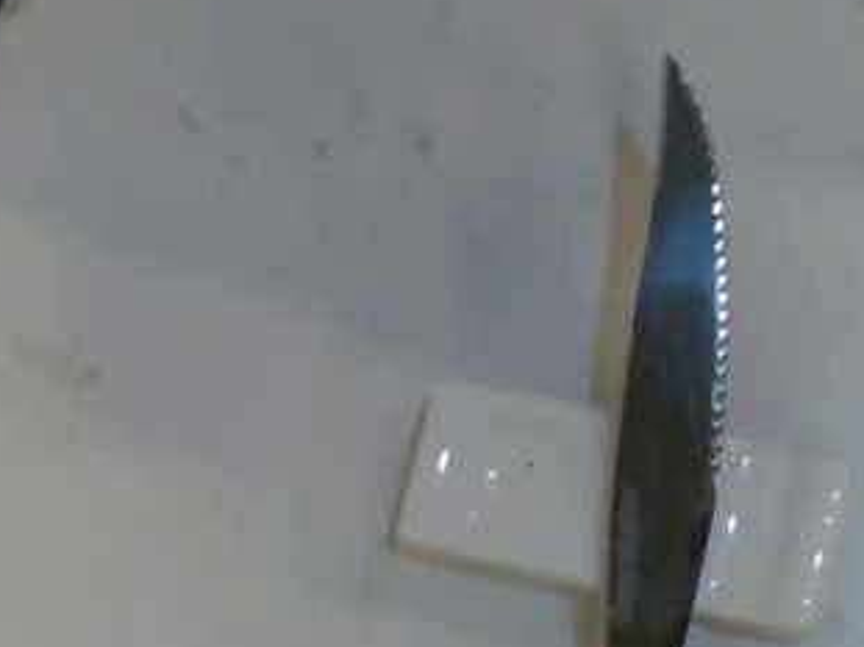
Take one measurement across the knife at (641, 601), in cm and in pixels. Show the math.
Physical size ≈ 1.4 cm
Endpoints: (608, 598), (693, 607)
Size in the image = √((693 − 608)² + (607 − 598)²) = 85 px
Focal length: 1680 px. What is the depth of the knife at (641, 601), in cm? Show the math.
Depth = focal length × physical size ÷ size in the image = 1680 × 1.4 ÷ 85 = 27.7 cm
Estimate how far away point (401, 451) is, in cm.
31.6
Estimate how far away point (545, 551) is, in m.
0.293
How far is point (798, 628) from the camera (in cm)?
28.2
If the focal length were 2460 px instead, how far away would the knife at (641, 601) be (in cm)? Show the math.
Depth = focal length × physical size ÷ size in the image = 2460 × 1.4 ÷ 85 = 40.5 cm
